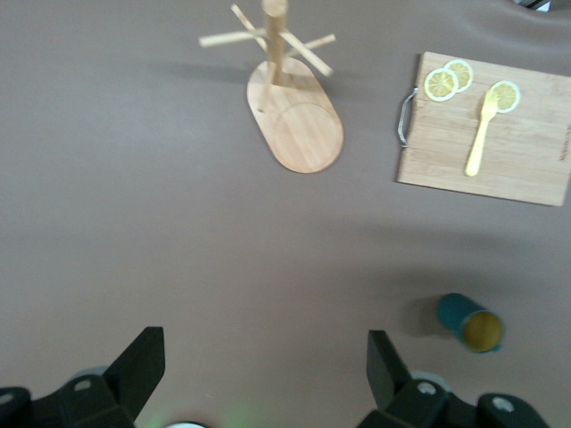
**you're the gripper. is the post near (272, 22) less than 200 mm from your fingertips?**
no

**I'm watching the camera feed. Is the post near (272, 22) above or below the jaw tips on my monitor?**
above

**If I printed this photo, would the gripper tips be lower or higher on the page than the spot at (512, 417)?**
higher

